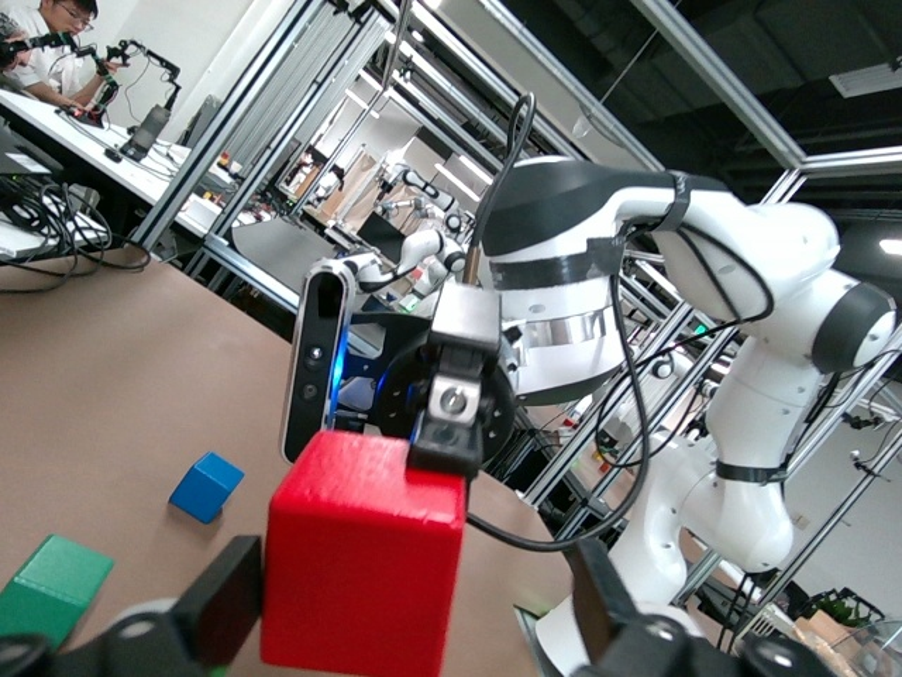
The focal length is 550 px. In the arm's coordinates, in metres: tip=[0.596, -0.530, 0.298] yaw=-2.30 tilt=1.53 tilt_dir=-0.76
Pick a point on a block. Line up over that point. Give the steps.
Block: at (364, 553)
Spot straight below the gripper: (421, 551)
Gap right in the image ≈ -0.017 m
Gap up in the image ≈ -0.020 m
Image right, in the arm's axes = (cos(yaw), sin(yaw)) = (cos(-2.30), sin(-2.30)) = (-0.666, -0.746)
Image up, in the arm's axes = (-sin(yaw), cos(yaw)) = (0.746, -0.666)
Move = gap right * image right + gap up * image up = -0.017 * (-0.666, -0.746) + (-0.020) * (0.746, -0.666) = (-0.004, 0.026) m
Goal = tip + move = (0.596, -0.530) + (-0.004, 0.026) = (0.592, -0.504) m
Length of the move = sqrt((-0.004)^2 + 0.026^2) = 0.026 m
Already lined up (within 0.02 m)? 0.026 >= 0.02, so no
